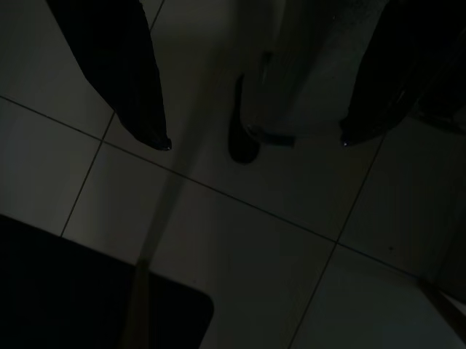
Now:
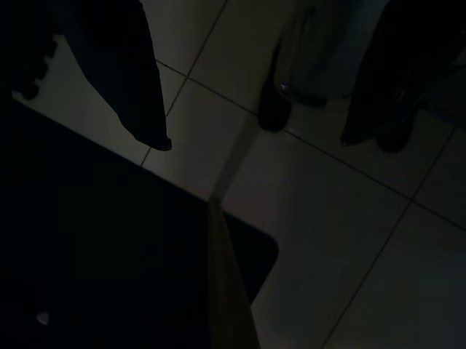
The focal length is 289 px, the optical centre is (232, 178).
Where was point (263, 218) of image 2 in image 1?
[195, 276]
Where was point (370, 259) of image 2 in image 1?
[304, 303]
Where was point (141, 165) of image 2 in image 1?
[61, 235]
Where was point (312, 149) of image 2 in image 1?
[237, 203]
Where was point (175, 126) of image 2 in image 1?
[93, 191]
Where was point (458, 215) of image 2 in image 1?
[378, 252]
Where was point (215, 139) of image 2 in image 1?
[138, 202]
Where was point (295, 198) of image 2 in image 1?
[225, 253]
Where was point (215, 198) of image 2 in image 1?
[143, 260]
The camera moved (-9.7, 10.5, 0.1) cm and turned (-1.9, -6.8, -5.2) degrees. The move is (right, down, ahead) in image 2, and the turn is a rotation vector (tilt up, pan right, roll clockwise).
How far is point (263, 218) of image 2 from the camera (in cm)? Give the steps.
In image 1: (195, 276)
Lens distortion: small
Corrected for the turn = (195, 276) rotated by (1.9, 6.8, 5.2) degrees = (222, 262)
Parallax in y = 262 − 218 = 44 px
Pixels from centre = 262 − 178 = 84 px
Depth = (focal length × move down − pixels from centre × move ahead) ÷ parallax = (289 × 10.5 − 84 × 0.1) ÷ 44 = (3034.5 − 8.4) ÷ 44 = 3026.1 ÷ 44 = 68.8 cm
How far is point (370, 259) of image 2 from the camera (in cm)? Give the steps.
In image 1: (304, 303)
Lens distortion: small
Corrected for the turn = (304, 303) rotated by (1.9, 6.8, 5.2) degrees = (329, 304)
Parallax in y = 304 − 259 = 45 px
Pixels from centre = 304 − 178 = 126 px
Depth = (focal length × move down − pixels from centre × move ahead) ÷ parallax = (289 × 10.5 − 126 × 0.1) ÷ 45 = (3034.5 − 12.6) ÷ 45 = 3021.9 ÷ 45 = 67.2 cm
